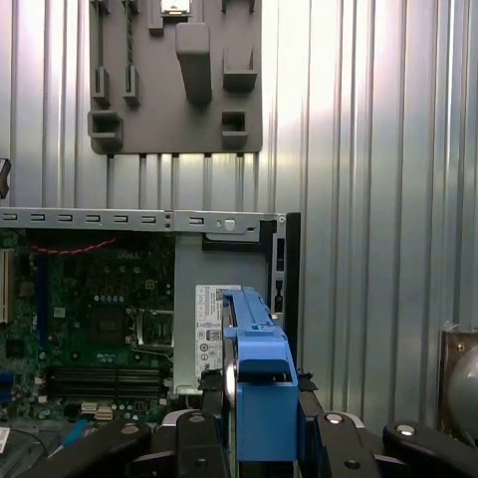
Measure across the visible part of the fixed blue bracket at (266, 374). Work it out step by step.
Physical size ≈ 2.0 cm
Endpoints: (237, 378), (295, 371)
Apparent size = √((295 - 237)² + (378 - 371)²) = 58 px
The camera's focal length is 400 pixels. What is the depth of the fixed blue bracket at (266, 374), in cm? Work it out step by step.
Distance from the camera = focal length × physical size / apparent size = 400 × 2.0 / 58 = 13.8 cm
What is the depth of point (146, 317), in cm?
46.8
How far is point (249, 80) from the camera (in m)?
0.454
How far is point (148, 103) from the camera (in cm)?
47.5
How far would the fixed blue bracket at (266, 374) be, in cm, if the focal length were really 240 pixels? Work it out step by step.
Distance from the camera = focal length × physical size / apparent size = 240 × 2.0 / 58 = 8.3 cm
